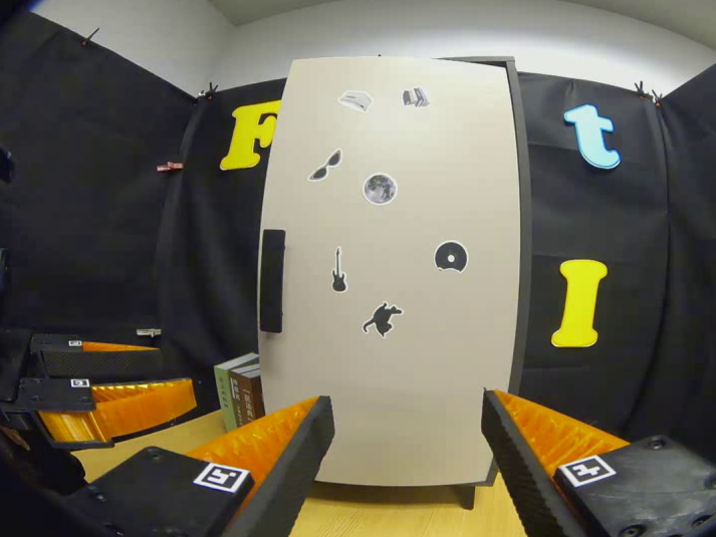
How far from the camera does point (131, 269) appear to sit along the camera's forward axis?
2.896 ft

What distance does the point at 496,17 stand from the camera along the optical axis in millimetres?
840

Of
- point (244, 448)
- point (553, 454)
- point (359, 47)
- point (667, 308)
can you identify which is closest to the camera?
point (553, 454)

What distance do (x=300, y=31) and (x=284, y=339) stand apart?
59.67 inches

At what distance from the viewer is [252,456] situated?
0.094m

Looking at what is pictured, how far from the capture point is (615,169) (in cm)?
69.9

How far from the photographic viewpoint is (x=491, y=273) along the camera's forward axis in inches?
14.40

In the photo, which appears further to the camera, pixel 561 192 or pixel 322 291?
pixel 561 192

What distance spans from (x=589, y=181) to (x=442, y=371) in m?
0.800

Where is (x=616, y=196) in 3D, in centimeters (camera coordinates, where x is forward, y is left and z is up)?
(70.2, -75.4, 23.5)

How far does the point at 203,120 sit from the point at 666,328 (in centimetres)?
179.7

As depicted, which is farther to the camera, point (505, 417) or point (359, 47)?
point (359, 47)

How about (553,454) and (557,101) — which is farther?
(557,101)

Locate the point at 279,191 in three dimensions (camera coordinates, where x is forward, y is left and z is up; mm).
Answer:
(387, 101, 108)

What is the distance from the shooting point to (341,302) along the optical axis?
0.379 meters

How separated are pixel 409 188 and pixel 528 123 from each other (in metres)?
0.715

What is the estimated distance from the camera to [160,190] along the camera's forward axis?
3.166 ft

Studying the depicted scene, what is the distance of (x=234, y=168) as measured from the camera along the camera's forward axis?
972 millimetres

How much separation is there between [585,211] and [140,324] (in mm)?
1463

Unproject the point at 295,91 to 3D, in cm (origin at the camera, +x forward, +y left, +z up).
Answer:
(39.2, 9.8, 28.3)

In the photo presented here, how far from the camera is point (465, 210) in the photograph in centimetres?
37.0

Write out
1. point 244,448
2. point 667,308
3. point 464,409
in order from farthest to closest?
point 667,308
point 464,409
point 244,448

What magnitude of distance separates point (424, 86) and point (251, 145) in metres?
0.749
